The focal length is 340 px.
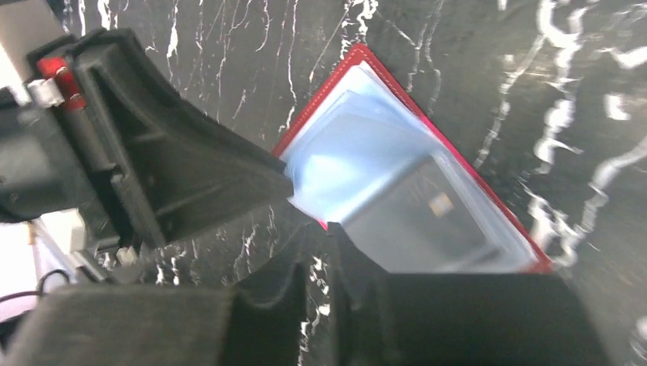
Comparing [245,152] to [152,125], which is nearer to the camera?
[152,125]

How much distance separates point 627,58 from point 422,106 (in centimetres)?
8.6

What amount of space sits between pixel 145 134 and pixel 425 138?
0.457 feet

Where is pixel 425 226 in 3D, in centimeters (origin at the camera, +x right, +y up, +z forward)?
(5.6, -2.4, 18.3)

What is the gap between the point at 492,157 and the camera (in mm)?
171

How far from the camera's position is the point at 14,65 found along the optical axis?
12.1 centimetres

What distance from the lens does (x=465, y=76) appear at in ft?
0.562

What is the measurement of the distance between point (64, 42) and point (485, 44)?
0.194m

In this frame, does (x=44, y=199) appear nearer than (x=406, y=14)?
Yes

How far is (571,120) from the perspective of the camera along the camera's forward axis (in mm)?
150

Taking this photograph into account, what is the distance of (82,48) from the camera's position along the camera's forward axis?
13.5cm

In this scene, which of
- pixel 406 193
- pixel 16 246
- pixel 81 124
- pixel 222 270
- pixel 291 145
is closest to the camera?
pixel 81 124

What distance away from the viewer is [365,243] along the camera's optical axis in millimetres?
209

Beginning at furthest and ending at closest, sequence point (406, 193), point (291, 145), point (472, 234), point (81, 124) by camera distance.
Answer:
point (291, 145) > point (406, 193) > point (472, 234) > point (81, 124)

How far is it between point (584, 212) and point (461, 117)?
72mm

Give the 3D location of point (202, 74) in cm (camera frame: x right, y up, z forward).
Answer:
(-10.4, 9.3, 28.6)

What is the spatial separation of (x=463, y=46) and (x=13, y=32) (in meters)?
0.193

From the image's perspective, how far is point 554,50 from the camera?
14.9 centimetres

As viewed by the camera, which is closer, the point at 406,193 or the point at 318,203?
the point at 406,193

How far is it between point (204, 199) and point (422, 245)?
124 mm

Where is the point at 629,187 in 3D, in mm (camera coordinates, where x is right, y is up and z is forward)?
(133, -2, 143)

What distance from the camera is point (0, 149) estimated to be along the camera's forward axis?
13.9 cm

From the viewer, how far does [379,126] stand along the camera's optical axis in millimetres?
190
